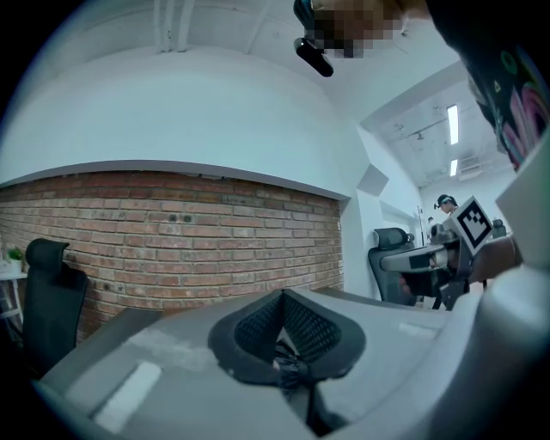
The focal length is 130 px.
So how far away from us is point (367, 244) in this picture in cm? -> 85.2
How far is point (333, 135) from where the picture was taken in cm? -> 98.6
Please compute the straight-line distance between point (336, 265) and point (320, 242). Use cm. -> 24.6
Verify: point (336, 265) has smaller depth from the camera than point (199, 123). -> No.
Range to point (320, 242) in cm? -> 88.7
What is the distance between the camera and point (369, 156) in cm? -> 83.2
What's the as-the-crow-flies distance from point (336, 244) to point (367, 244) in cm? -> 23.6
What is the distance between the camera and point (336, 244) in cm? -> 95.9
